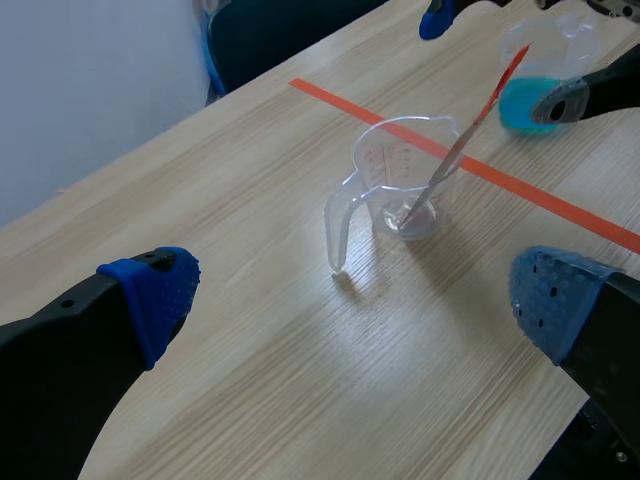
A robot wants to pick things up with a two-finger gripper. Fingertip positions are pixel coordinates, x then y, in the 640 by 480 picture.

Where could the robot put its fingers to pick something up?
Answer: [[432, 169], [460, 195]]

